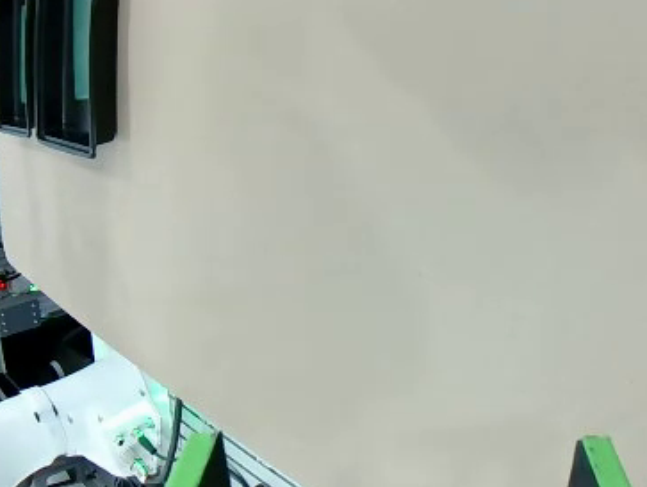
**Question:** Report the depth value at point column 403, row 297. Use inches.
**Answer:** 13.9 inches

**Question:** Give me the depth of point column 357, row 0. Use inches.
**Answer:** 13.2 inches

**Question:** Of the two, point column 608, row 50 and point column 91, row 22, which is closest to the camera?
**Answer:** point column 608, row 50

**Question:** How far is point column 544, row 6 from me, looking through this camera? Use inches.
**Answer:** 10.3 inches

**Question:** What's the distance from my viewpoint to point column 444, row 339? Use inches.
**Answer:** 13.4 inches

**Question:** 15 inches — is point column 564, row 188 closer than that to the camera? Reply YES or NO.
**Answer:** YES

**Question:** Let me check the distance from point column 608, row 50 to point column 403, row 297. Use inches.
**Answer:** 6.9 inches

